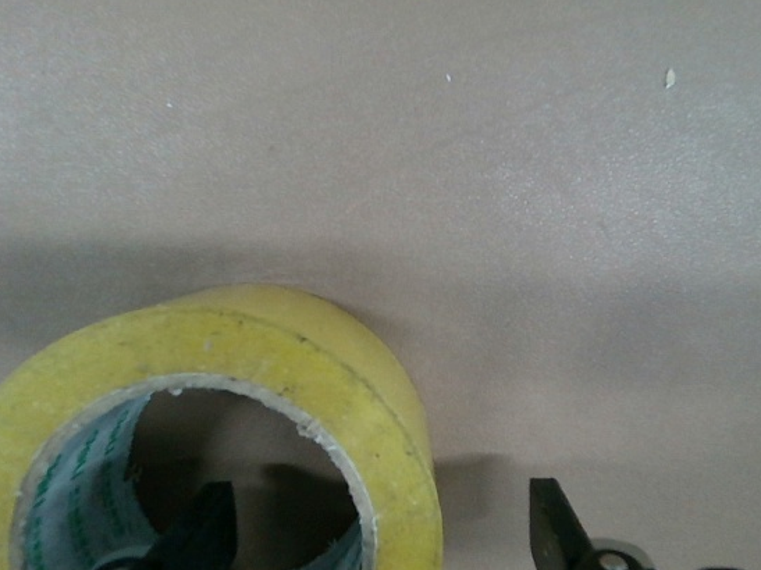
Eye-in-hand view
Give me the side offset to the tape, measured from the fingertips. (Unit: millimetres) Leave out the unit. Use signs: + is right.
-73
